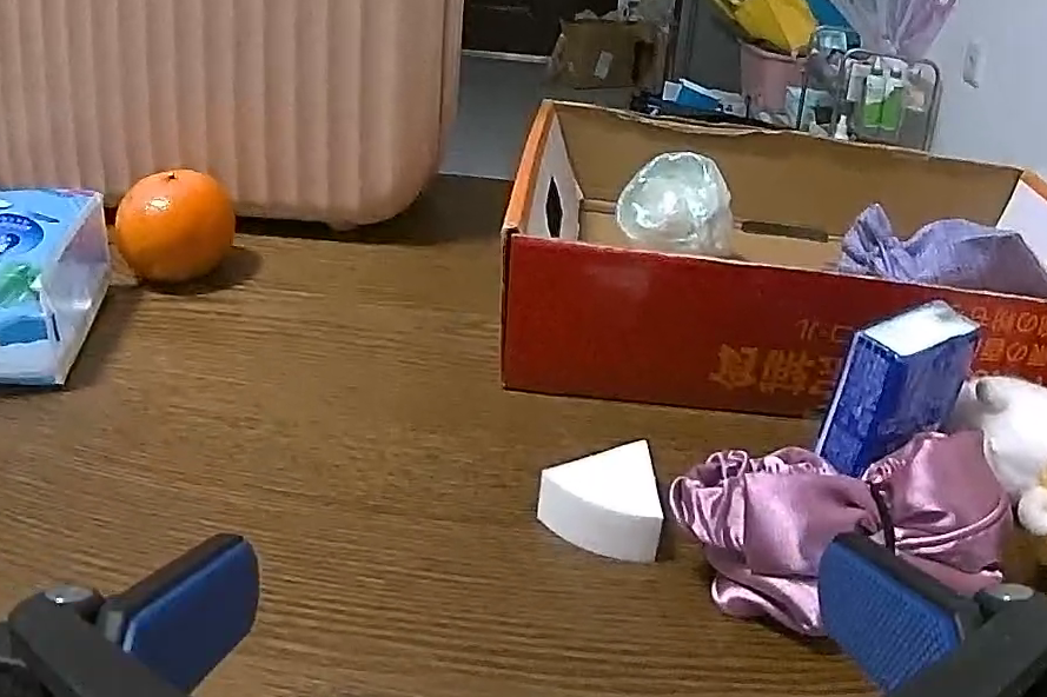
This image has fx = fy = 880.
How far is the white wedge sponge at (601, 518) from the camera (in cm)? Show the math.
Physical size ≈ 3.5 cm
Opposite edges: (588, 457), (610, 558)
Size in pixels = sqrt((610 - 588)^2 + (558 - 457)^2) = 103 px
Depth = focal length * physical size / size in pixels = 880 * 3.5 / 103 = 29.9 cm
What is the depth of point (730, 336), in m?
0.350
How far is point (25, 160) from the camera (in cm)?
47.3
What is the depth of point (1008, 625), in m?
0.086
